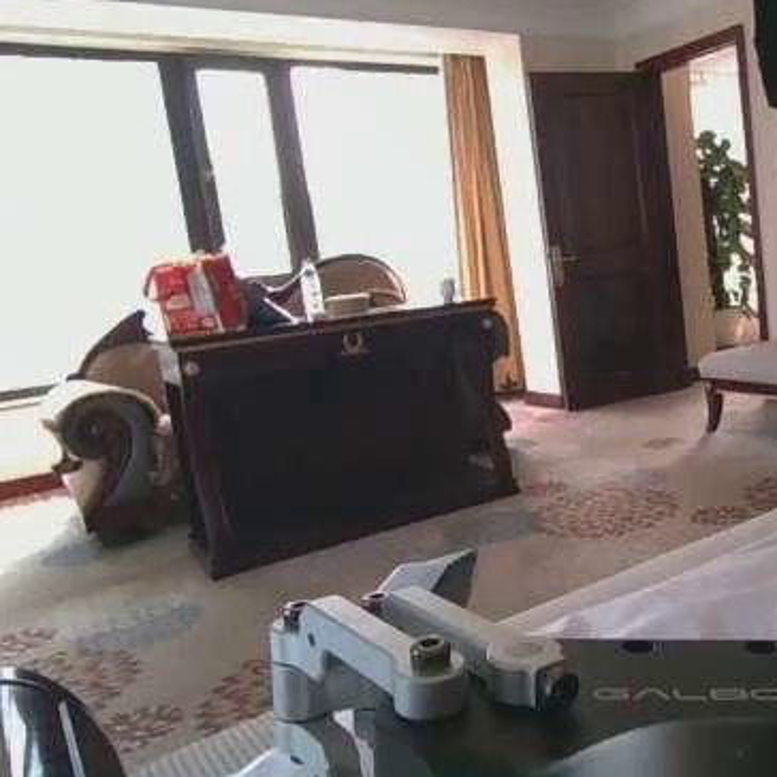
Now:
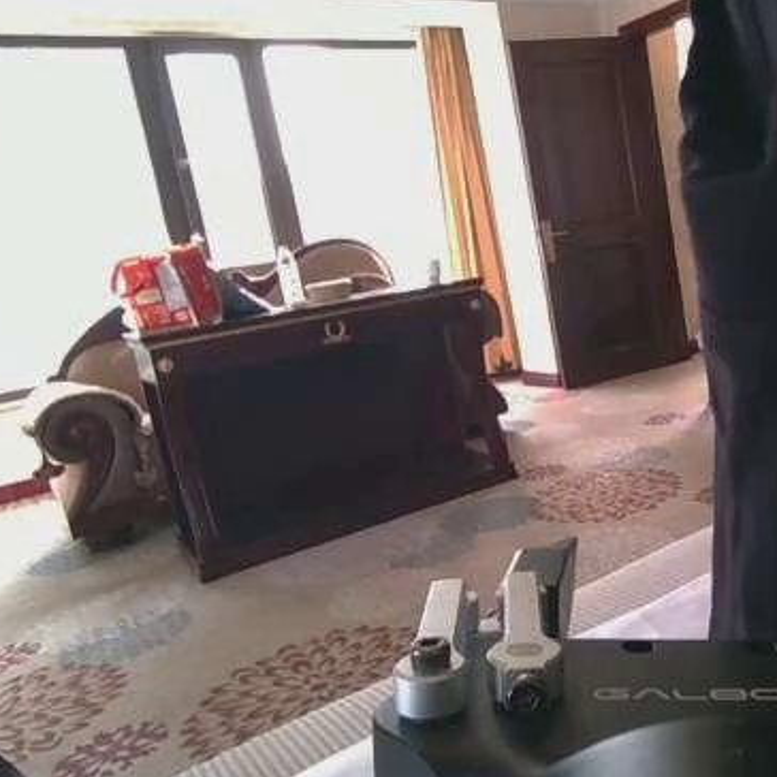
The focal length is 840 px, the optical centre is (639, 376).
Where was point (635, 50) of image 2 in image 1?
[650, 85]
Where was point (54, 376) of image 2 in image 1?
[74, 375]
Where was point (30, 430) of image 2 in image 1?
[52, 425]
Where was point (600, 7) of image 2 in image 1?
[619, 43]
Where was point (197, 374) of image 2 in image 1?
[218, 379]
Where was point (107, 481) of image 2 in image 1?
[123, 478]
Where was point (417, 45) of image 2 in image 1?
[439, 72]
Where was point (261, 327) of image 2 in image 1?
[282, 336]
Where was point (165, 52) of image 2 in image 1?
[196, 68]
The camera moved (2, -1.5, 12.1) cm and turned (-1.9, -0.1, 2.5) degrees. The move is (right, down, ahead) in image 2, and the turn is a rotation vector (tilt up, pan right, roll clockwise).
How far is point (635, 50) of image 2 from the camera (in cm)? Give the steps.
Same point in image 1: (650, 85)
Lens distortion: small
With the camera's turn undone = (650, 85) rotated by (1.9, 0.1, -2.5) degrees = (638, 53)
Parallax in x = 638 − 635 = 3 px, too small to triangulate
Depth by eye ≈ 504.3 cm
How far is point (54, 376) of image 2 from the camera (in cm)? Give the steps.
Same point in image 1: (74, 375)
Lens distortion: too large to triangulate
Depth by eye ≈ 369.8 cm
